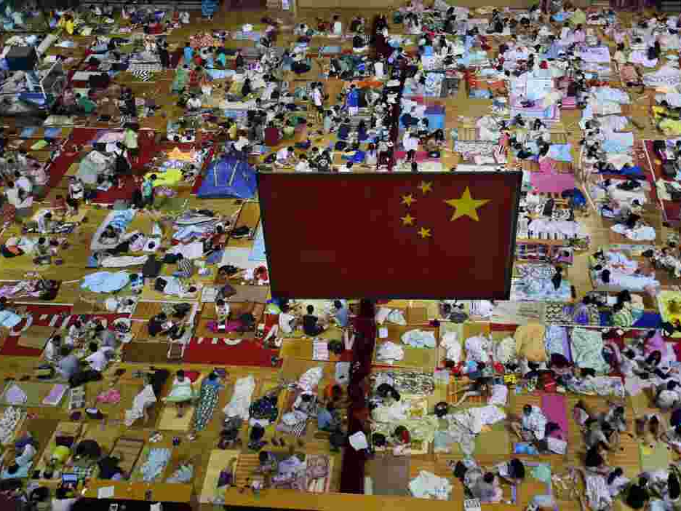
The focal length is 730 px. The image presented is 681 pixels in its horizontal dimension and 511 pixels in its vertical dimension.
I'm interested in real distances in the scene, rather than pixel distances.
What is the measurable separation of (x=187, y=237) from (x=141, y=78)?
9138 millimetres

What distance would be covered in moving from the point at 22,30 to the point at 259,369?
65.6 ft

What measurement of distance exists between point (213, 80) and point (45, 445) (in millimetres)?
14618

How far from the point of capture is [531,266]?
1856cm

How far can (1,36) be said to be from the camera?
29204 mm

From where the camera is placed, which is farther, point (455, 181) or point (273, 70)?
point (273, 70)

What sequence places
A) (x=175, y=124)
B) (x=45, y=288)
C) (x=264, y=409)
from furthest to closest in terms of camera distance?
(x=175, y=124) > (x=45, y=288) > (x=264, y=409)

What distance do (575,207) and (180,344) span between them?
1119 cm

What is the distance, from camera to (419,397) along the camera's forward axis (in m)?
16.1

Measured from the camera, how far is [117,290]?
18.9 metres

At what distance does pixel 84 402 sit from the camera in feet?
54.1

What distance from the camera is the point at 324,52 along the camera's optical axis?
27.0m

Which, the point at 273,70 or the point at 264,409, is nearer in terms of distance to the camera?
the point at 264,409

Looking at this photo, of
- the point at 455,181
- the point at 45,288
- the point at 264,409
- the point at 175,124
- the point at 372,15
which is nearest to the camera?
the point at 455,181

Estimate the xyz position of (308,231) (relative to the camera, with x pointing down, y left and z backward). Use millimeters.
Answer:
(-458, 612, -14098)

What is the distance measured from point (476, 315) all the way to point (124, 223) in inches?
400

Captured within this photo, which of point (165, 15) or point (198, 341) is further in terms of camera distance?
point (165, 15)

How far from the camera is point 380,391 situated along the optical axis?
52.5 feet

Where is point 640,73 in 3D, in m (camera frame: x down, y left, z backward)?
(-6.31, -10.40, -25.01)

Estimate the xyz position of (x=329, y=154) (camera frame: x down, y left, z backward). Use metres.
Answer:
(-3.06, 0.34, -22.06)

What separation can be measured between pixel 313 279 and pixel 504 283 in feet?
12.5

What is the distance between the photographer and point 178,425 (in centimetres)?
1593

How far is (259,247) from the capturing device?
1963cm
